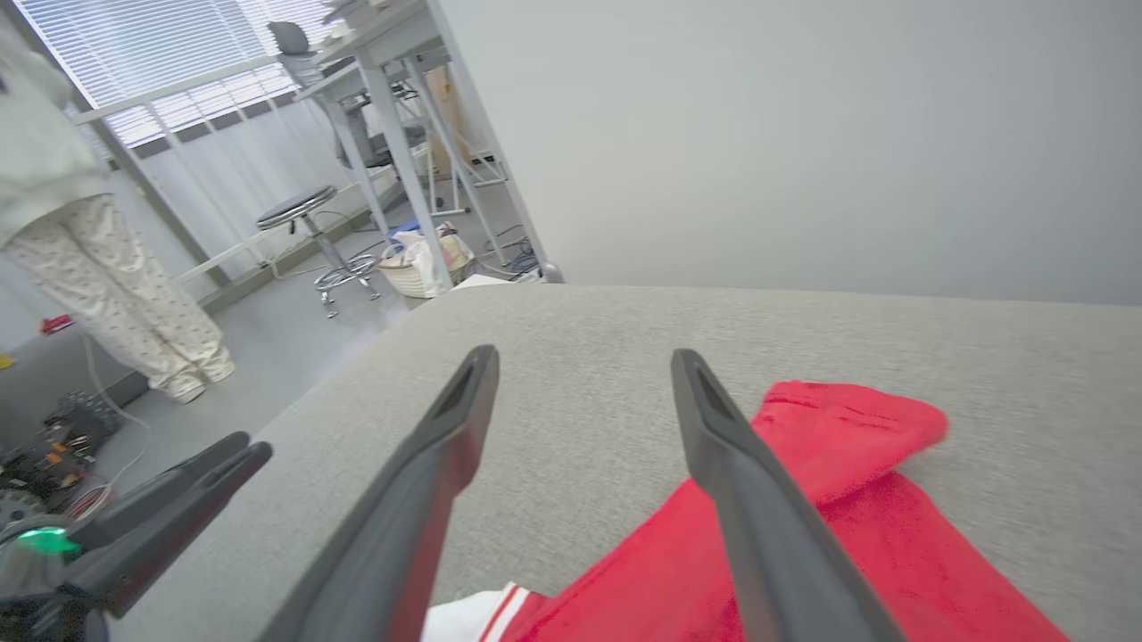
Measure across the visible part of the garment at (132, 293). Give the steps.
Actual size: about 29.7 cm
Endpoints: (92, 335), (160, 266)
Apparent size = sqrt((160 - 92)^2 + (335 - 266)^2) = 97 px
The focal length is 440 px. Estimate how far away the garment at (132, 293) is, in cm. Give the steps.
Distance from the camera = focal length * actual size / apparent size = 440 * 29.7 / 97 = 134.7 cm
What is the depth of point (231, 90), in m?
2.470
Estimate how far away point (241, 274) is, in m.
2.609
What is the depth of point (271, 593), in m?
0.303
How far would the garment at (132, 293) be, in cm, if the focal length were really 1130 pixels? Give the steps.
Distance from the camera = focal length * actual size / apparent size = 1130 * 29.7 / 97 = 346.0 cm
